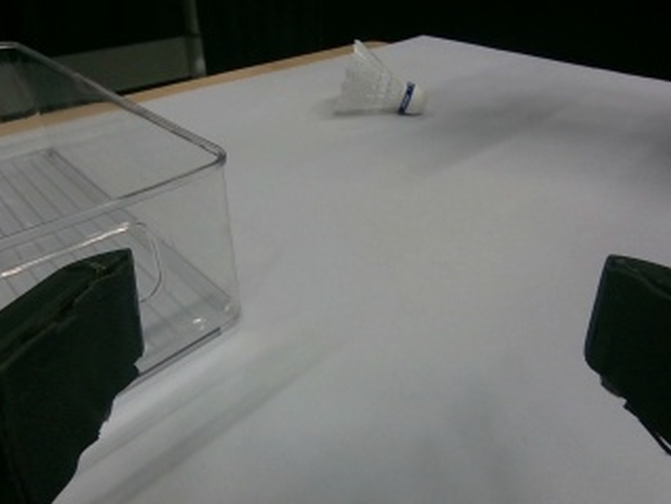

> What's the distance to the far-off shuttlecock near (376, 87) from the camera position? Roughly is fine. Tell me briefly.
Somewhere near 16 in.
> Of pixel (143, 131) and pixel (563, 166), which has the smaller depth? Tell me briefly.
The nearer one is pixel (143, 131).
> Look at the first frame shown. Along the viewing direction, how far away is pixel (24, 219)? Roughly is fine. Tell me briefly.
Its depth is about 10 in.
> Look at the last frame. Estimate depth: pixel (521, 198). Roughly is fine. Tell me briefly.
Estimated at 12 in.
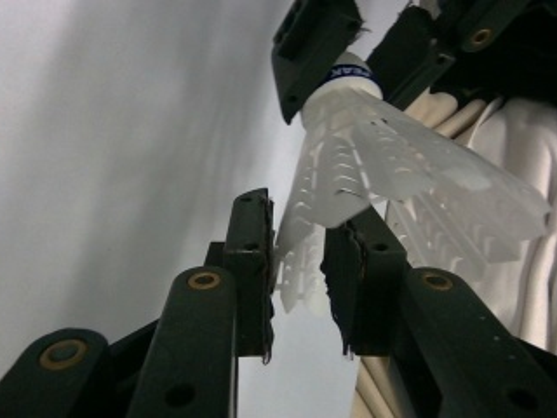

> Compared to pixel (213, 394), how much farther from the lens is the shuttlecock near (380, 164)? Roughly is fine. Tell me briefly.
The shuttlecock near (380, 164) sits 1 in further back.
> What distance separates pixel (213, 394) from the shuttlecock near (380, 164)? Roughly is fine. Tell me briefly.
Somewhere around 2 in.
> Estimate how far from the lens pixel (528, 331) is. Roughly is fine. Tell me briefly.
That's 9 in.
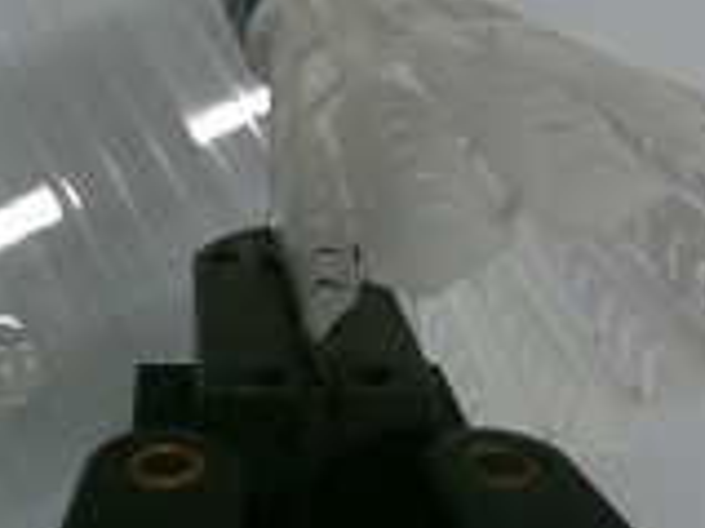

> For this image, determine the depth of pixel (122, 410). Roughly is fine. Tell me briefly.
I'd estimate 7 in.
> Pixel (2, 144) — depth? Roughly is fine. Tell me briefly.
It's about 7 in away.
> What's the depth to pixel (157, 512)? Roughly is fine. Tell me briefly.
I'd estimate 3 in.
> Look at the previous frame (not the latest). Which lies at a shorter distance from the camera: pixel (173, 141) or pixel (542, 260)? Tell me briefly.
Pretty sure it's pixel (173, 141).
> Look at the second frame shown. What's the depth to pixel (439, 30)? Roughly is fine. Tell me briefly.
About 5 in from the camera.
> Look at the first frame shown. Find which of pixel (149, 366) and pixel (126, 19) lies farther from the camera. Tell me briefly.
Pixel (126, 19).
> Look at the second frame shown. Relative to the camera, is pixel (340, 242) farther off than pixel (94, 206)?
nope
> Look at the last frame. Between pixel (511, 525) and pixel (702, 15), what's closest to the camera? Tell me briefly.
It looks like pixel (511, 525) is nearer.
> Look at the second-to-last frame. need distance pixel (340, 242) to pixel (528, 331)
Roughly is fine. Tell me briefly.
The distance is about 8 in.
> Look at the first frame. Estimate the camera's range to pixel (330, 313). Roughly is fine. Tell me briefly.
8 in.
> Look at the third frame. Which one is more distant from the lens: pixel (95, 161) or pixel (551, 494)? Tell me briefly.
Pixel (95, 161) sits farther back.
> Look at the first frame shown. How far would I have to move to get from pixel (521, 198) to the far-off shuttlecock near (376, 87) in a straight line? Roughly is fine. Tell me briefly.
About 7 in apart.
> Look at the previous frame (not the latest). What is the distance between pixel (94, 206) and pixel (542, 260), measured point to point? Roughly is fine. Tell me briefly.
Approximately 10 in.
